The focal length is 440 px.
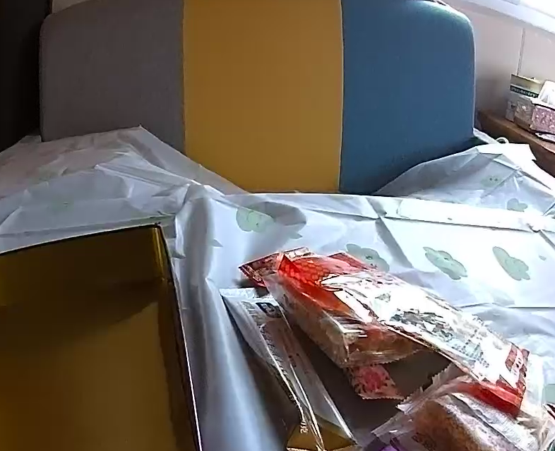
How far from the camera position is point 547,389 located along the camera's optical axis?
274mm

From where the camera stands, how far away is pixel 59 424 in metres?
0.22

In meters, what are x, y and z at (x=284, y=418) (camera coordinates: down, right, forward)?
(0.112, 0.005, 0.234)

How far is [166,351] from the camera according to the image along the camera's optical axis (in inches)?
11.14

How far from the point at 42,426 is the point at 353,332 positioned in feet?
0.68

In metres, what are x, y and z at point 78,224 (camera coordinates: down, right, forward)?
(-0.010, -0.228, 0.466)

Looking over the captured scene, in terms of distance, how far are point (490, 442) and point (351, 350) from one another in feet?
0.33

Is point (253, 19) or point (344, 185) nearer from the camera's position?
point (253, 19)

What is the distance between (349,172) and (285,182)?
0.16 metres

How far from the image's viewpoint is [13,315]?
1.032 ft

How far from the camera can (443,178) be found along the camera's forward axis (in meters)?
0.99

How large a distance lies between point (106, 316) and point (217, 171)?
0.74 m

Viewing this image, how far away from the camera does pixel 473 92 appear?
104.3 centimetres

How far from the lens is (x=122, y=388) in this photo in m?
0.25

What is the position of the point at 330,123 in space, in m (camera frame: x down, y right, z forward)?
(-0.251, 0.127, 1.024)

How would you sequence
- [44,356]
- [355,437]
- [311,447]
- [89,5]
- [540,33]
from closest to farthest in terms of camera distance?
[311,447] < [355,437] < [44,356] < [89,5] < [540,33]

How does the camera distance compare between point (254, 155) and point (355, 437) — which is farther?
point (254, 155)

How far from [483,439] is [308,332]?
13.3cm

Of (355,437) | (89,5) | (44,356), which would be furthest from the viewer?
(89,5)

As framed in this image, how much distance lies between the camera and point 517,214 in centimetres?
58.1

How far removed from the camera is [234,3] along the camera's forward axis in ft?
3.11

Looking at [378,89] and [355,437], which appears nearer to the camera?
[355,437]

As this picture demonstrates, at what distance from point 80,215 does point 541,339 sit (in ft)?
1.69
